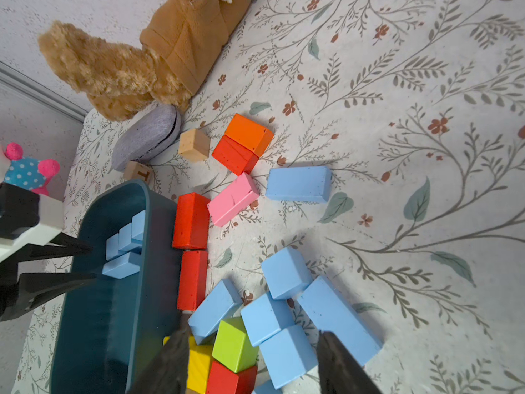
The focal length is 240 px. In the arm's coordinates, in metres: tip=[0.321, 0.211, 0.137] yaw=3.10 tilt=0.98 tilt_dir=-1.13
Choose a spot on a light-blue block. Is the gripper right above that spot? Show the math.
Light-blue block: at (335, 317)
Going straight down, the gripper lands at: (342, 329)
Error right in the picture: about 0.000 m
Error up in the picture: about 0.008 m
Picture right, in the arm's axes = (cos(yaw), sin(yaw)) = (cos(3.10), sin(3.10)) = (-0.999, 0.042)
Picture up, in the arm's axes = (-sin(yaw), cos(yaw)) = (-0.042, -0.999)
Move = error right * picture right + error up * picture up = 0.000 * (-0.999, 0.042) + 0.008 * (-0.042, -0.999) = (0.000, -0.008) m
New position = tip + move = (0.321, 0.211) + (0.000, -0.008) = (0.321, 0.203) m
Distance to move = sqrt(0.000^2 + (-0.008)^2) = 0.008 m
Lined up (within 0.02 m)? 0.008 < 0.02, so yes
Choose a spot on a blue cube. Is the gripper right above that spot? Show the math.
Blue cube: at (288, 352)
Going straight down, the gripper lands at: (342, 329)
Error right in the picture: about -0.033 m
Error up in the picture: about -0.015 m
Picture right, in the arm's axes = (cos(yaw), sin(yaw)) = (cos(3.10), sin(3.10)) = (-0.999, 0.042)
Picture up, in the arm's axes = (-sin(yaw), cos(yaw)) = (-0.042, -0.999)
Move = error right * picture right + error up * picture up = -0.033 * (-0.999, 0.042) + (-0.015) * (-0.042, -0.999) = (0.034, 0.014) m
New position = tip + move = (0.321, 0.211) + (0.034, 0.014) = (0.355, 0.225) m
Distance to move = sqrt(0.034^2 + 0.014^2) = 0.037 m
Lined up (within 0.02 m)? 0.037 >= 0.02, so no
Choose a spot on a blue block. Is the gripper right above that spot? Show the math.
Blue block: at (285, 270)
Going straight down, the gripper lands at: (342, 329)
Error right in the picture: about -0.033 m
Error up in the picture: about 0.041 m
Picture right, in the arm's axes = (cos(yaw), sin(yaw)) = (cos(3.10), sin(3.10)) = (-0.999, 0.042)
Picture up, in the arm's axes = (-sin(yaw), cos(yaw)) = (-0.042, -0.999)
Move = error right * picture right + error up * picture up = -0.033 * (-0.999, 0.042) + 0.041 * (-0.042, -0.999) = (0.031, -0.042) m
New position = tip + move = (0.321, 0.211) + (0.031, -0.042) = (0.352, 0.169) m
Distance to move = sqrt(0.031^2 + (-0.042)^2) = 0.052 m
Lined up (within 0.02 m)? 0.052 >= 0.02, so no
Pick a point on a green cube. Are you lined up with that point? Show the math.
Green cube: at (235, 353)
Going straight down, the gripper lands at: (342, 329)
Error right in the picture: about -0.082 m
Error up in the picture: about -0.020 m
Picture right, in the arm's axes = (cos(yaw), sin(yaw)) = (cos(3.10), sin(3.10)) = (-0.999, 0.042)
Picture up, in the arm's axes = (-sin(yaw), cos(yaw)) = (-0.042, -0.999)
Move = error right * picture right + error up * picture up = -0.082 * (-0.999, 0.042) + (-0.020) * (-0.042, -0.999) = (0.083, 0.017) m
New position = tip + move = (0.321, 0.211) + (0.083, 0.017) = (0.404, 0.228) m
Distance to move = sqrt(0.083^2 + 0.017^2) = 0.085 m
Lined up (within 0.02 m)? 0.085 >= 0.02, so no
